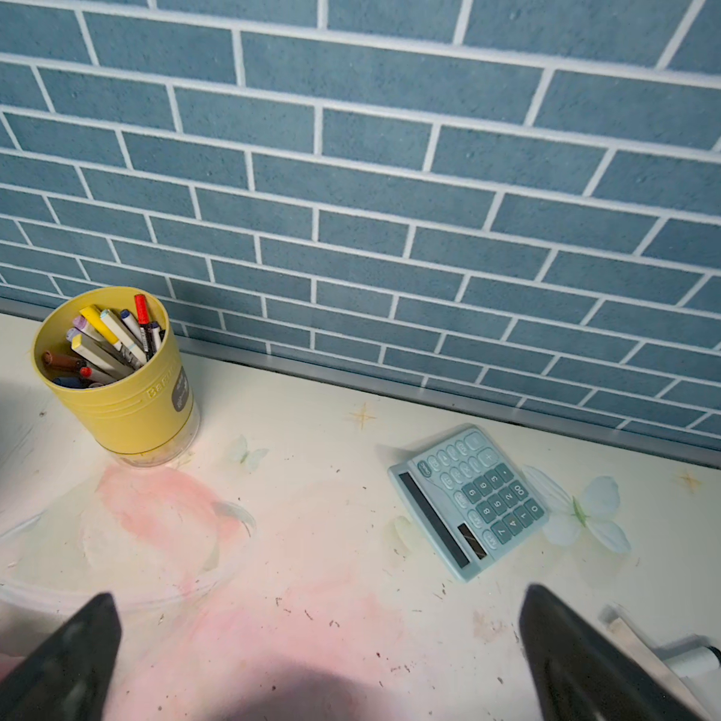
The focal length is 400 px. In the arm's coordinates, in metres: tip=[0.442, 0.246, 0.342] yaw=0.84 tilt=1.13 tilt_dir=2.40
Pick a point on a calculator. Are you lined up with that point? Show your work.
Calculator: pixel (469, 498)
Going straight down, the gripper lands at: (301, 686)
Gap right in the image ≈ 0.176 m
Gap up in the image ≈ 0.154 m
Image right, in the arm's axes = (cos(yaw), sin(yaw)) = (cos(0.84), sin(0.84)) = (0.667, 0.745)
Image up, in the arm's axes = (-sin(yaw), cos(yaw)) = (-0.745, 0.667)
Move = gap right × image right + gap up × image up = 0.176 × (0.667, 0.745) + 0.154 × (-0.745, 0.667) = (0.003, 0.234) m
Target = tip + move = (0.442, 0.246) + (0.003, 0.234) = (0.445, 0.480) m
Distance to move = √(0.003² + 0.234²) = 0.234 m
Lined up (within 0.02 m)? 0.234 ≥ 0.02, so no
